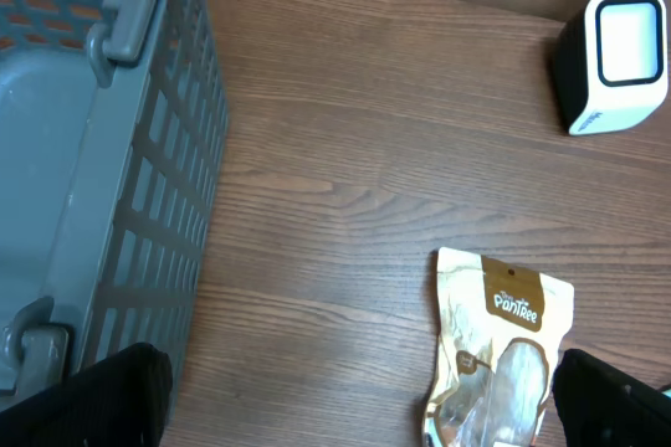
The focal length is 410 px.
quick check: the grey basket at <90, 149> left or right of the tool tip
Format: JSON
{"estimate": "left"}

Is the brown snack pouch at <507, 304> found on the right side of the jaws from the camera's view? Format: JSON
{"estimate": true}

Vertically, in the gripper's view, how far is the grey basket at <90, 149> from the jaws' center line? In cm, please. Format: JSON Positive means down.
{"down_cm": -3.0}

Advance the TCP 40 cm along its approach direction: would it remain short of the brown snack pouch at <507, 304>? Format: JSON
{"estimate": false}

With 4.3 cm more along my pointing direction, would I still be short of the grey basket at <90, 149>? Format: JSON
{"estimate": true}

